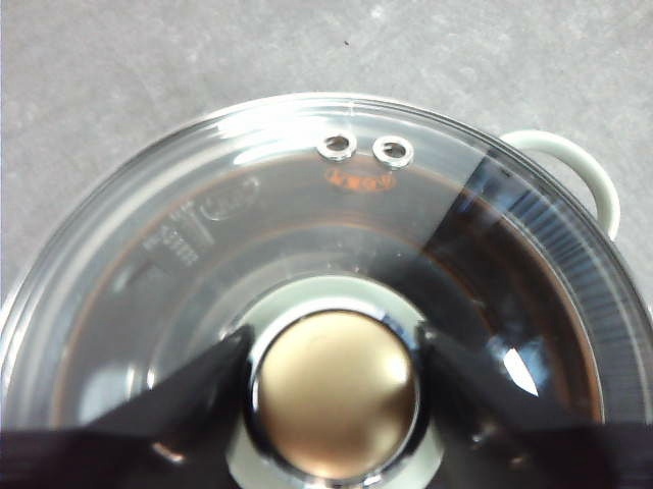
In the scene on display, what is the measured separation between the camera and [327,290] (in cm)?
11.9

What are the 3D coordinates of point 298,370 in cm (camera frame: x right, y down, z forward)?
(-0.8, 2.9, 10.8)

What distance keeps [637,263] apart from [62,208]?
0.414m

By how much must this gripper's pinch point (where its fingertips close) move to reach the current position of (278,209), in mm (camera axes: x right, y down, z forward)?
(-21, -40, 40)

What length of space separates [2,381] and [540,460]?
5.78 inches

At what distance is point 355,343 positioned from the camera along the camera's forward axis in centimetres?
11.0

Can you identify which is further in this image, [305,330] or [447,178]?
[447,178]

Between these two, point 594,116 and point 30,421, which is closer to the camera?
point 30,421

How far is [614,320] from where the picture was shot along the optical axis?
0.518ft

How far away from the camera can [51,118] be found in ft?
1.170

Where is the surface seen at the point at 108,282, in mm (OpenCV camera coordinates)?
(-75, 13, 156)

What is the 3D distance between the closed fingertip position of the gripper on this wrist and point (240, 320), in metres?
0.040

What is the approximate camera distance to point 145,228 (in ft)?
0.530

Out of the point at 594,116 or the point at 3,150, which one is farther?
the point at 594,116

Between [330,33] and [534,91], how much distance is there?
17.4cm

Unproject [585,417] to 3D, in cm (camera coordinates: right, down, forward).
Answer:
(8.2, 5.7, 15.3)

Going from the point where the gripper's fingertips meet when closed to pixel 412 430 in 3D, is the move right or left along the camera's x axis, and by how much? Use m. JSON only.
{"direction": "right", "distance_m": 0.018}

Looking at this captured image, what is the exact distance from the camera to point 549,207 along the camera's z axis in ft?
0.549

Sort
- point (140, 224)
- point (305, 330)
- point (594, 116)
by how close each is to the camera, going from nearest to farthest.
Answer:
1. point (305, 330)
2. point (140, 224)
3. point (594, 116)

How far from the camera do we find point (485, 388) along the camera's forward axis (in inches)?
3.60

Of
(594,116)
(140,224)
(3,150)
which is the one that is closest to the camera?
(140,224)

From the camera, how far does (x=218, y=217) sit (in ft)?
0.554

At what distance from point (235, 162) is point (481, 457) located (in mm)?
125

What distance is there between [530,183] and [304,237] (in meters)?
0.085

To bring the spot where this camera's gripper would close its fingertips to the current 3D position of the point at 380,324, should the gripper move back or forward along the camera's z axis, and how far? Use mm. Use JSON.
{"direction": "back", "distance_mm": 21}

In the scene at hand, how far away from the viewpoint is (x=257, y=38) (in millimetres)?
386

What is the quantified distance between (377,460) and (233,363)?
40 mm
